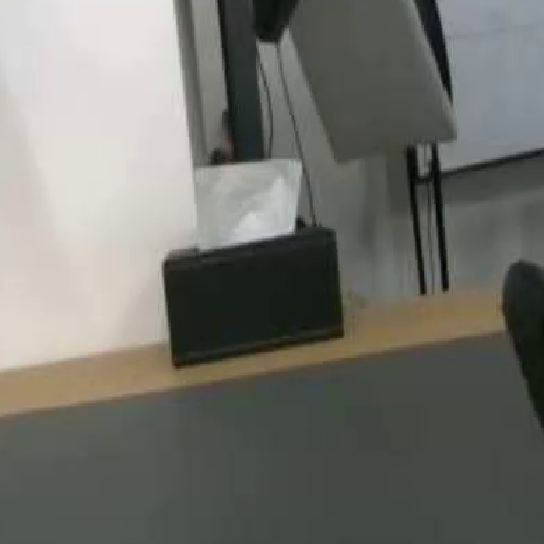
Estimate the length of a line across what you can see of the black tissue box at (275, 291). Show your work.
Physical size: about 19.4 cm
Edges: (168, 311), (338, 280)
Size in the image = sqrt((338 - 168)^2 + (311 - 280)^2) = 173 px
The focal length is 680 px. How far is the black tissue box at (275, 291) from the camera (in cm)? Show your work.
Depth = focal length * physical size / size in the image = 680 * 19.4 / 173 = 76.3 cm
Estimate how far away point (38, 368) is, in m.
0.927
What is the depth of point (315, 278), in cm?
77.1
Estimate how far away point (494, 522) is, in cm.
35.3
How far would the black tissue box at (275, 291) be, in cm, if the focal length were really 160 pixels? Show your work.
Depth = focal length * physical size / size in the image = 160 * 19.4 / 173 = 17.9 cm
